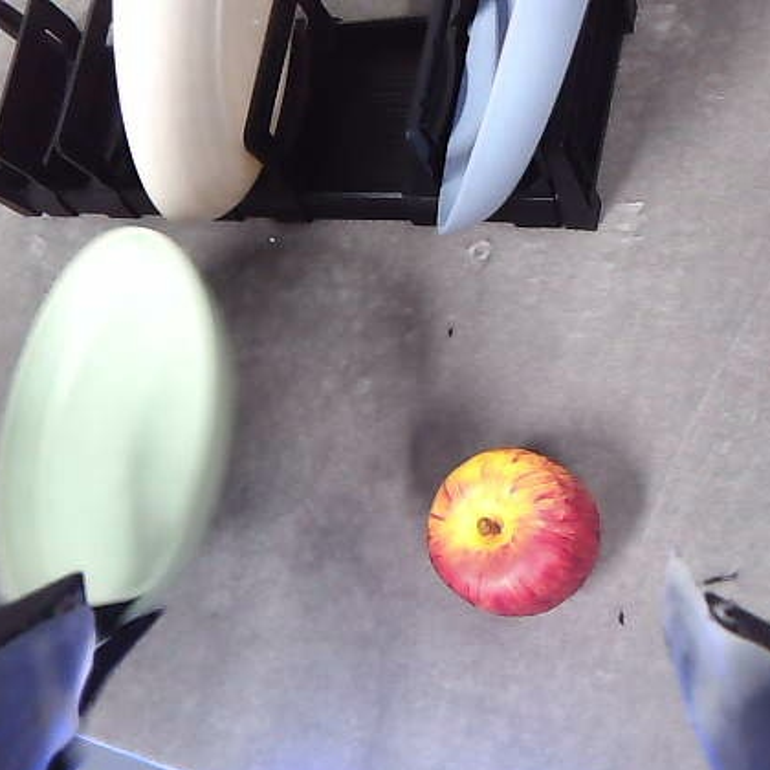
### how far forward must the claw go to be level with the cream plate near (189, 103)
about 0.258m

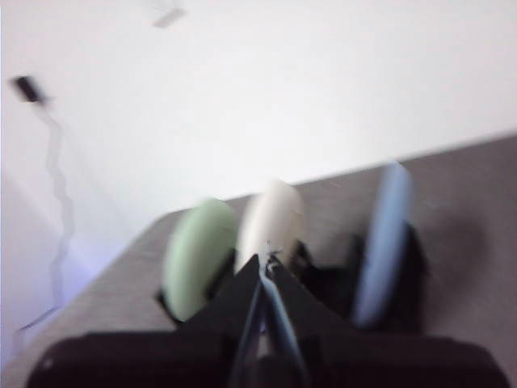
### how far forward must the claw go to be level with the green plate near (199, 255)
about 0.356m

